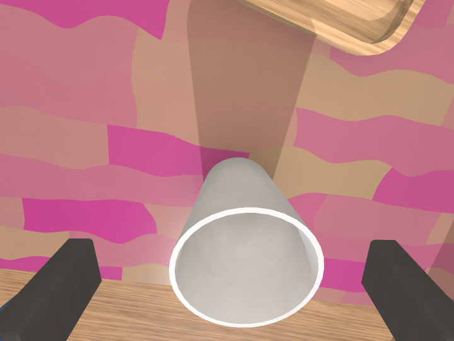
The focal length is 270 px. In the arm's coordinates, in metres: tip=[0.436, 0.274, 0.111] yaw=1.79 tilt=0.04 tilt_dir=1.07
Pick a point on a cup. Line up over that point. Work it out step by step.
Cup: pixel (244, 251)
Spot straight below the gripper: (225, 143)
Error right in the picture ≈ 0.014 m
Error up in the picture ≈ -0.072 m
Picture right, in the arm's axes = (cos(yaw), sin(yaw)) = (cos(1.79), sin(1.79)) = (-0.217, 0.976)
Picture up, in the arm's axes = (-sin(yaw), cos(yaw)) = (-0.976, -0.217)
Move = error right × picture right + error up × picture up = 0.014 × (-0.217, 0.976) + (-0.072) × (-0.976, -0.217) = (0.067, 0.029) m
Target = tip + move = (0.436, 0.274) + (0.067, 0.029) = (0.503, 0.303) m
Length of the move = √(0.067² + 0.029²) = 0.073 m
Lined up before moving (within 0.02 m)? 0.073 ≥ 0.02, so no
